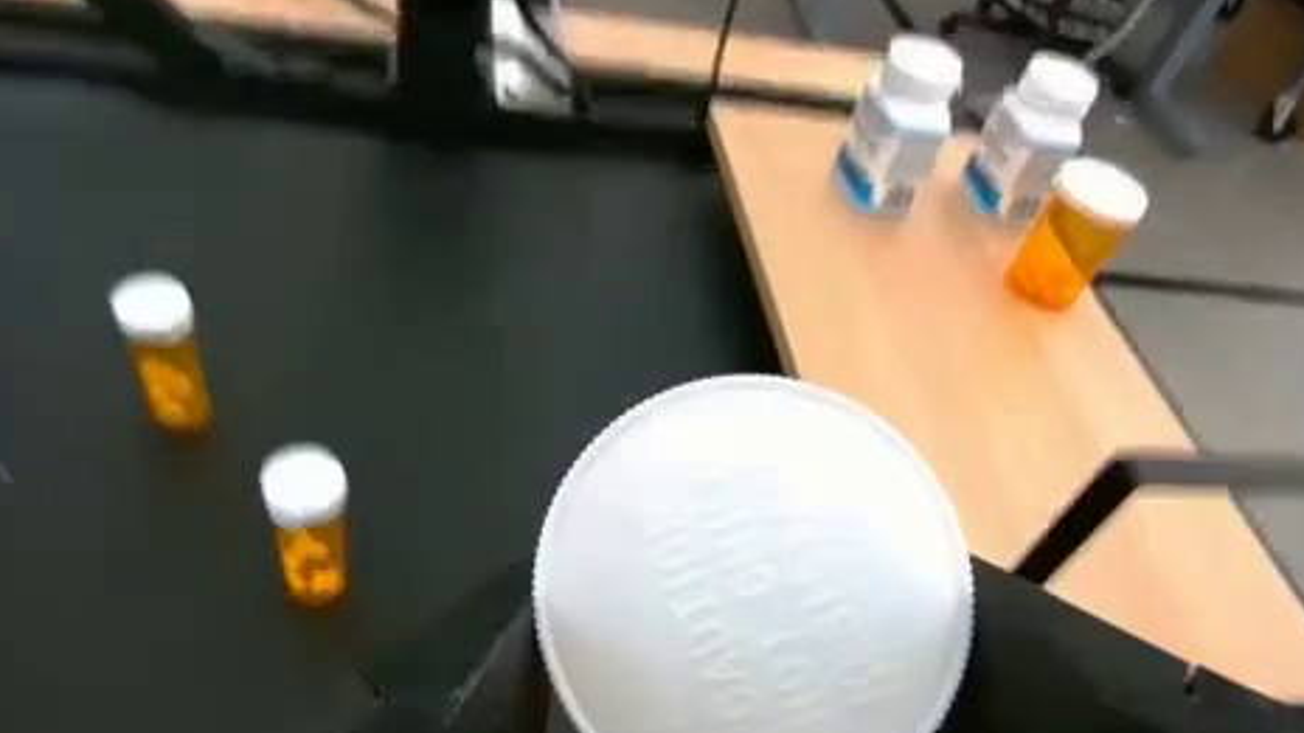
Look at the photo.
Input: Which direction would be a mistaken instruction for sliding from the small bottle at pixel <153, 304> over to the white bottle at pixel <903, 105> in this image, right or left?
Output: left
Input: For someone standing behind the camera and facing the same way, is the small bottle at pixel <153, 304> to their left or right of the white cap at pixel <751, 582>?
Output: left
